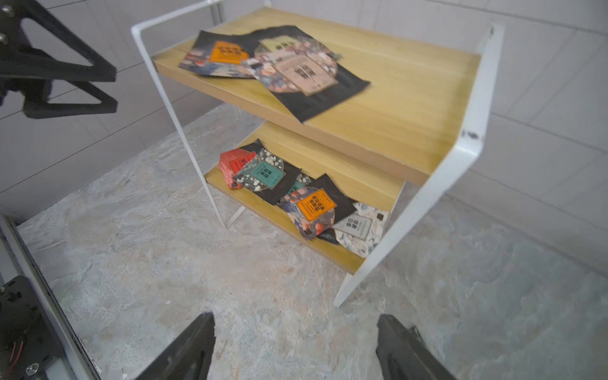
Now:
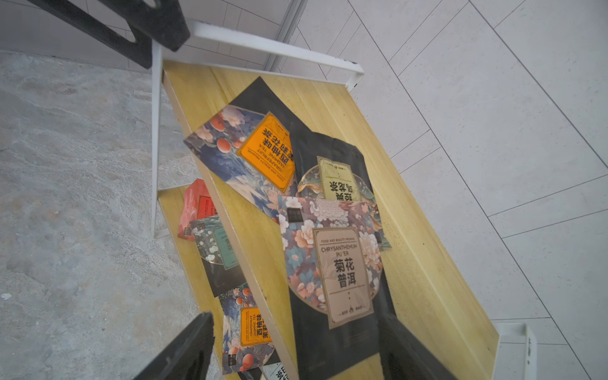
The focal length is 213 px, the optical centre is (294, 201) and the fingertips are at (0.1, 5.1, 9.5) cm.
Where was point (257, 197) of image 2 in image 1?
[232, 73]
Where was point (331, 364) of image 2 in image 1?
[317, 108]
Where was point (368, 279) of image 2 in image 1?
[325, 69]
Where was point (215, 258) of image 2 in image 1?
[260, 186]
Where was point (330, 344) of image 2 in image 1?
[311, 101]
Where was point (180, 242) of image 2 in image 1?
[234, 192]
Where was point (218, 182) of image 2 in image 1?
[207, 79]
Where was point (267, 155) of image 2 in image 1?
[226, 55]
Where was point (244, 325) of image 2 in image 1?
[304, 210]
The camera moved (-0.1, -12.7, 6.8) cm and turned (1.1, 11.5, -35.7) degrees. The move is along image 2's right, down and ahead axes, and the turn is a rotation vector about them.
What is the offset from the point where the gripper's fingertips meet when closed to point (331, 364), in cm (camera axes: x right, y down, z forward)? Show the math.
In image 1: (317, 108)
Lens distortion: small
With the camera's turn undone = (317, 108) rotated by (-1.1, -11.5, 35.7) degrees = (324, 132)
Shift in y = 132 − 364 = -232 px
Pixels from centre = 132 − 201 = -69 px
Depth = (focal length × move down − pixels from centre × move ahead) ÷ shift = (213 × (-12.7) − (-69) × 6.8) ÷ (-232) = (-2705.1 − (-469.2)) ÷ (-232) = -2235.9 ÷ (-232) = 9.6 cm
Right of the camera ≈ 1.7 cm
Down from the camera ≈ 6.9 cm
From the fingertips = (right, down, depth) − fingertips = (1.7, 6.9, 9.6) − (0.1, 5.1, 9.5) = (1.6, 1.8, 0.1) cm
Between the fingers? maybe
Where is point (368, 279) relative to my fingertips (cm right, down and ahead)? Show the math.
In image 1: (325, 69)
Lens distortion: small, but non-square pixels can throw off triangulation
Depth ≈ 14.1 cm
Right of the camera ≈ 4.9 cm
Down from the camera ≈ 4.8 cm
From the fingertips = (right, down, depth) − fingertips = (4.9, 4.8, 14.1) − (0.1, 5.1, 9.5) = (4.8, -0.3, 4.6) cm
Between the fingers? no
